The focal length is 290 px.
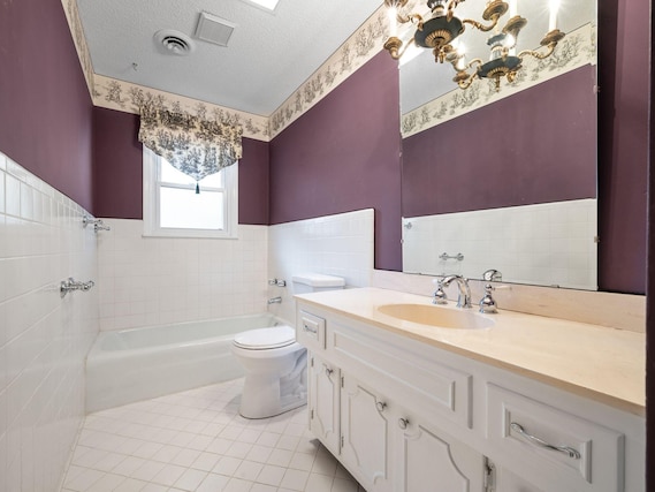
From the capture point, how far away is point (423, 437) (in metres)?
0.92

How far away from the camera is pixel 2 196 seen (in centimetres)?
75

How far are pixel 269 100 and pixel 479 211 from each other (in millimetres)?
2269

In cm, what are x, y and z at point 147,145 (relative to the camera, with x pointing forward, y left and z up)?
(250, 161, 90)

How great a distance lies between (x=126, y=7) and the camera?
1609 mm

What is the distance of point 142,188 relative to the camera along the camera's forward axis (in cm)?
256

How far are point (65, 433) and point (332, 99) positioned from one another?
8.35ft

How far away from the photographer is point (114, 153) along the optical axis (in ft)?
8.02

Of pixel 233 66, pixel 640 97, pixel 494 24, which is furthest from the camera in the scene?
pixel 233 66

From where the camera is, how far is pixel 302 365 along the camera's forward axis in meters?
2.05

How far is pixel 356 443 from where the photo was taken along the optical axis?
120cm

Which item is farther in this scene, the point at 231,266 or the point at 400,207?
the point at 231,266

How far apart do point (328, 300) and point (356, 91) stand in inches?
57.1

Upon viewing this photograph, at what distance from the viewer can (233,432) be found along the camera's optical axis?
1.66 meters

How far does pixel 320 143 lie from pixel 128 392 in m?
2.31

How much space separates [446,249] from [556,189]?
1.60 feet

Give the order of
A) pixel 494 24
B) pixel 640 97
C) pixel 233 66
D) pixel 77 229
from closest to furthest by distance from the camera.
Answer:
pixel 640 97, pixel 494 24, pixel 77 229, pixel 233 66

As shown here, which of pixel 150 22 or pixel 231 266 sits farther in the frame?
pixel 231 266

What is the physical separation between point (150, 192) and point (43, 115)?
155 cm

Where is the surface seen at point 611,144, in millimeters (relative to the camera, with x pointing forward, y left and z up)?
(939, -900, 321)

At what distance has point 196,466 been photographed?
1.40 m

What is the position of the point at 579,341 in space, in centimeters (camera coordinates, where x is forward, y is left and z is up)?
(79, -67, -26)

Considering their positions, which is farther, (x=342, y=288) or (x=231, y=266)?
(x=231, y=266)
